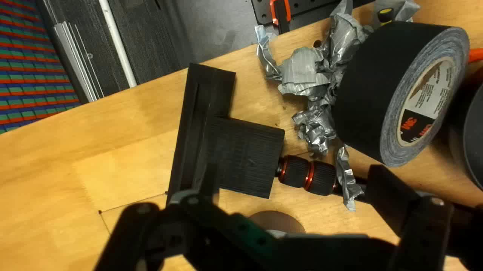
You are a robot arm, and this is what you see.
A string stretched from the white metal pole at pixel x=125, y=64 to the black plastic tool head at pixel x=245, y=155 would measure 43.6 in.
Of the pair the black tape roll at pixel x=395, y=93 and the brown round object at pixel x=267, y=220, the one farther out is the brown round object.
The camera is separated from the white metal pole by 48.2 in.
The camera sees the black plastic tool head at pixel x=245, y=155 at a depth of 12.2 in.
